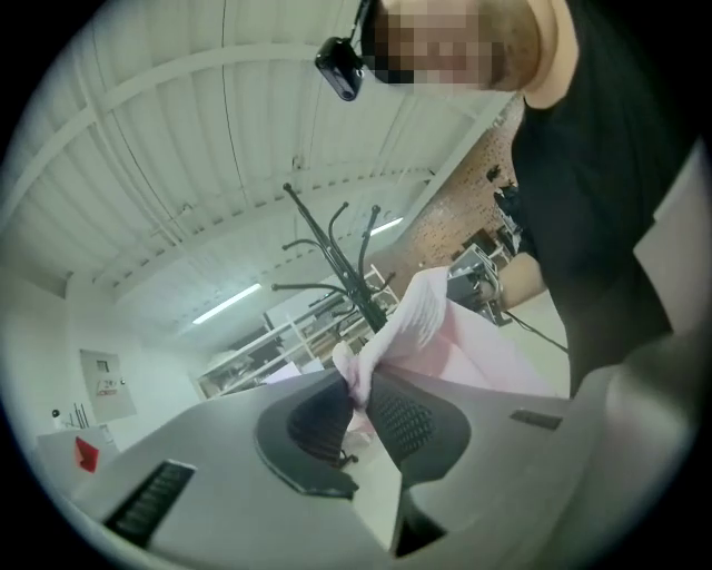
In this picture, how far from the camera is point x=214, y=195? Approx. 113 cm
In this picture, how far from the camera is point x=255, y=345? Approx. 238 cm
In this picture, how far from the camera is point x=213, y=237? Approx. 135 cm
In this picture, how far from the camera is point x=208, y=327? Approx. 259 cm
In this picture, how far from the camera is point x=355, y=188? Approx. 214 cm
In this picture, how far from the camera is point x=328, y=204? Approx. 231 cm
